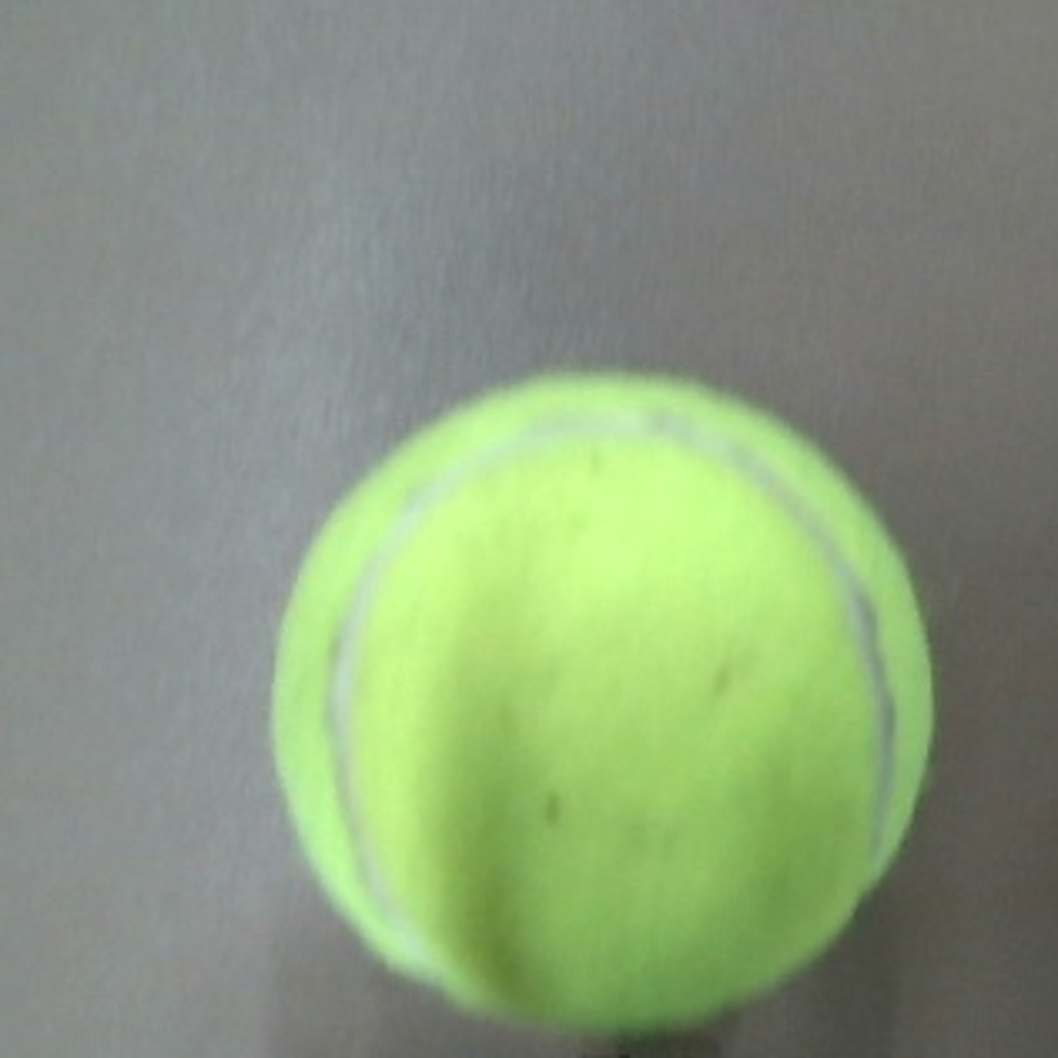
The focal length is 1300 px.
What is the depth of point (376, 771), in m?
0.112
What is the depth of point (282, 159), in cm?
15.5
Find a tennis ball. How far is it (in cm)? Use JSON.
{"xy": [607, 654], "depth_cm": 10.8}
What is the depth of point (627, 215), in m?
0.158
